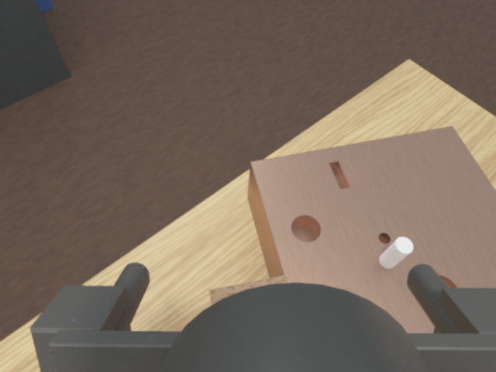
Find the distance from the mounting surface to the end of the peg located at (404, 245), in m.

0.03 m

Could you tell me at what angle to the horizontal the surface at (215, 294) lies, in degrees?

48°

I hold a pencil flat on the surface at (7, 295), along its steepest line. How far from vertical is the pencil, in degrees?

90°

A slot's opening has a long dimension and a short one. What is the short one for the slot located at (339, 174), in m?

0.01 m

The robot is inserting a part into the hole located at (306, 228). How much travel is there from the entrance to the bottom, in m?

0.02 m

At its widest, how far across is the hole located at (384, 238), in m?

0.01 m

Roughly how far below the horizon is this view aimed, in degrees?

59°

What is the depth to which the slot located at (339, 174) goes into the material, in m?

0.01 m

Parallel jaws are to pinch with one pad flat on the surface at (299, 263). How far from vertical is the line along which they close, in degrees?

0°

